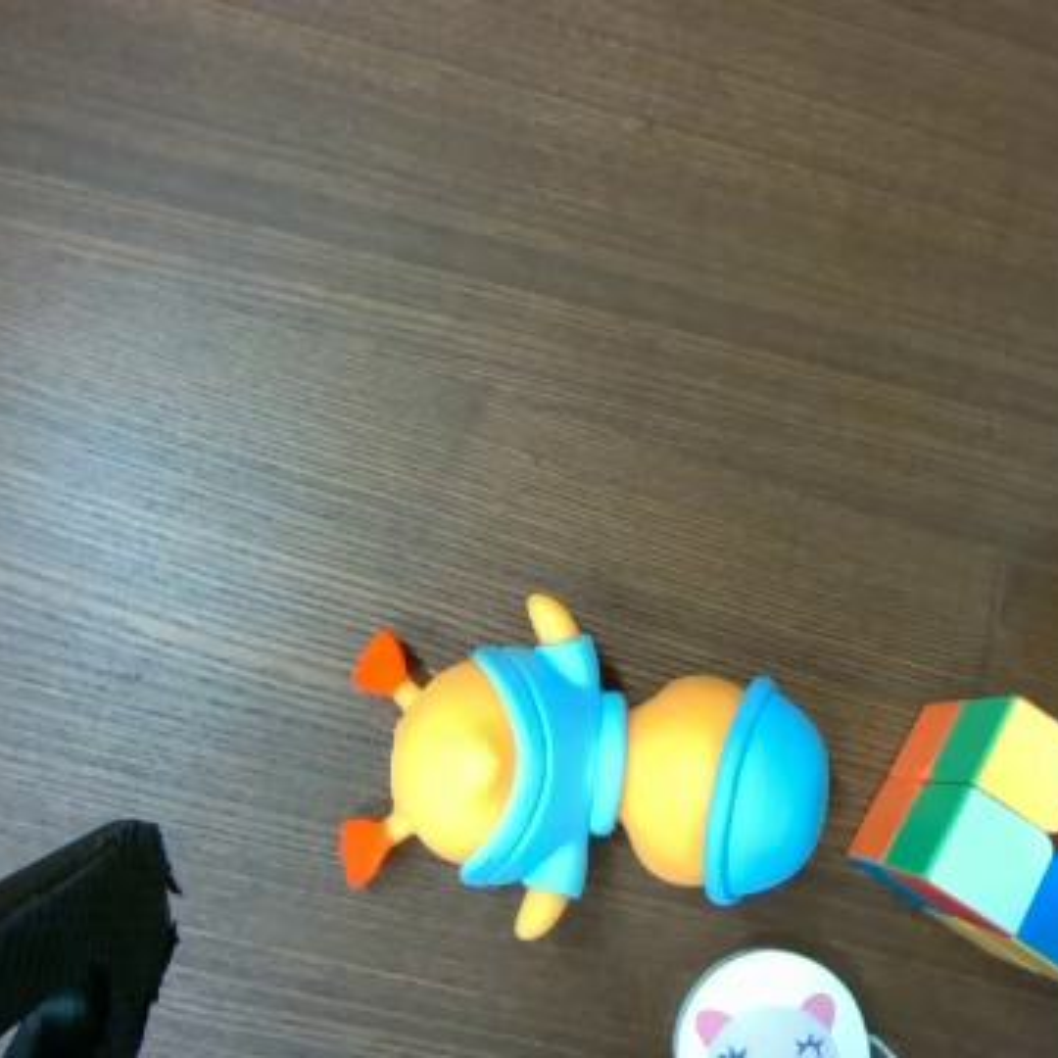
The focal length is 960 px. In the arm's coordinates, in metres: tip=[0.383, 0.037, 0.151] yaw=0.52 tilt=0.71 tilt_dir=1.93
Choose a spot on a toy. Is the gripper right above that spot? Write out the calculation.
Toy: at (533, 762)
Where the gripper would land: (552, 814)
Error right in the image ≈ -0.005 m
Error up in the image ≈ 0.011 m
Image right, in the arm's axes = (cos(yaw), sin(yaw)) = (cos(0.52), sin(0.52)) = (0.868, 0.497)
Image up, in the arm's axes = (-sin(yaw), cos(yaw)) = (-0.497, 0.868)
Move = error right × image right + error up × image up = -0.005 × (0.868, 0.497) + 0.011 × (-0.497, 0.868) = (-0.010, 0.007) m
Goal = tip + move = (0.383, 0.037) + (-0.010, 0.007) = (0.373, 0.044) m
Length of the move = √((-0.010)² + 0.007²) = 0.012 m
Lined up (within 0.02 m)? 0.012 < 0.02, so yes
